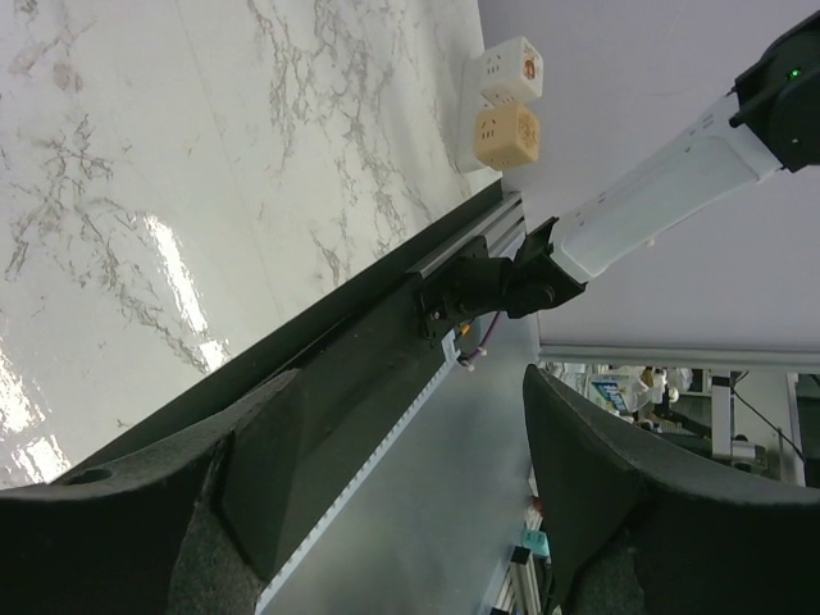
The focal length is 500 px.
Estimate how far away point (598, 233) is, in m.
0.46
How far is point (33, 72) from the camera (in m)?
0.22
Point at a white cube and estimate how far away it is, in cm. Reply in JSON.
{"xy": [510, 64], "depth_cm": 57.6}
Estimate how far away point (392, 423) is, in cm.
47.8
